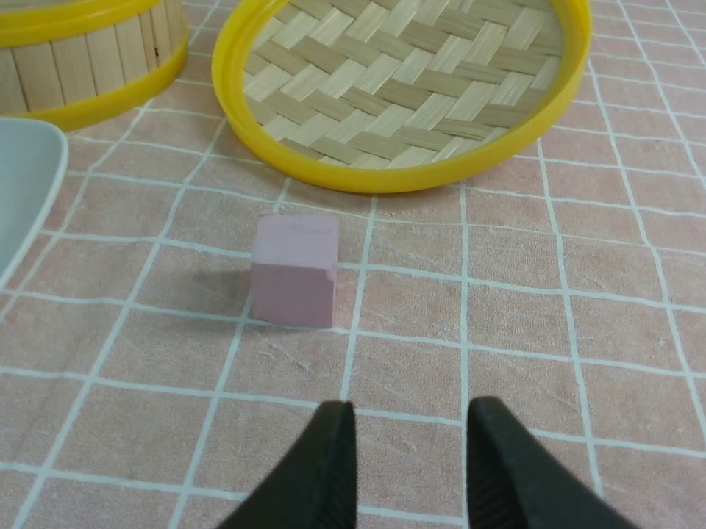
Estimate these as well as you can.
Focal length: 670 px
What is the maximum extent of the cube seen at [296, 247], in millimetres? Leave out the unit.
47

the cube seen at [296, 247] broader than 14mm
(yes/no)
Yes.

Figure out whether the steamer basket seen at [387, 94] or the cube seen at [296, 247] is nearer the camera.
cube

